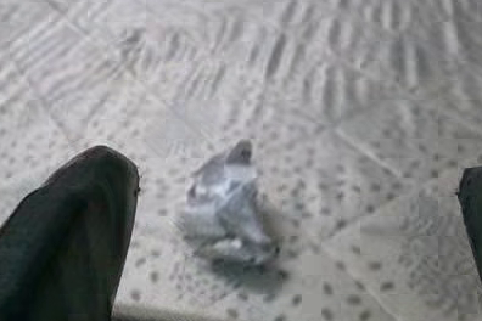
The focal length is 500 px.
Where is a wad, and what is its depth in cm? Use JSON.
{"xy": [228, 209], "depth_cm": 30.2}
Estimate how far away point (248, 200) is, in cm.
30.5
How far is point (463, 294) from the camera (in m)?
0.298
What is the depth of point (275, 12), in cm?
66.0
